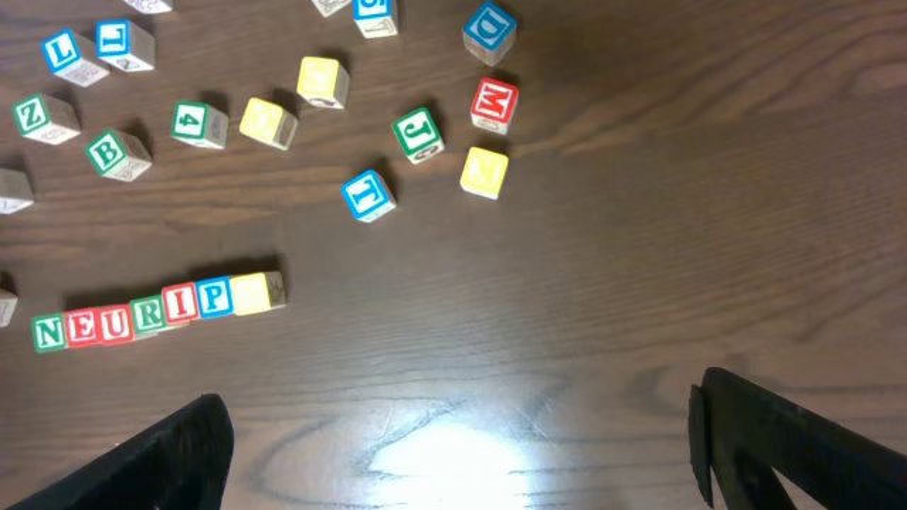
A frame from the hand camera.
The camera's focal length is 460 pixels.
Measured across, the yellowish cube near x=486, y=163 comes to 30 mm.
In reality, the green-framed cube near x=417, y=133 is 29 mm wide.
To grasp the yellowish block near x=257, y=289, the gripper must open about 39 mm.
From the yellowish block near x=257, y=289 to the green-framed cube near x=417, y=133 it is 176 mm.
